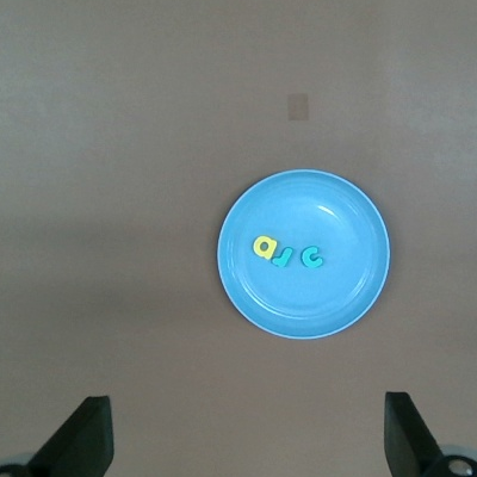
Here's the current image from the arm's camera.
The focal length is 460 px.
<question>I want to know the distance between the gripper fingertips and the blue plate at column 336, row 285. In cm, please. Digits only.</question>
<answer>39.8</answer>
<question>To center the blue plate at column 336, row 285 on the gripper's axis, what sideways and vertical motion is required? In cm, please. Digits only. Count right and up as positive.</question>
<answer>(7.7, -3.8)</answer>
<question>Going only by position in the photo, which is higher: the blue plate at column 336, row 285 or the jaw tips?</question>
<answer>the blue plate at column 336, row 285</answer>
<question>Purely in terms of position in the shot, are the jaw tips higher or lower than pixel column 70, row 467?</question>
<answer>higher</answer>
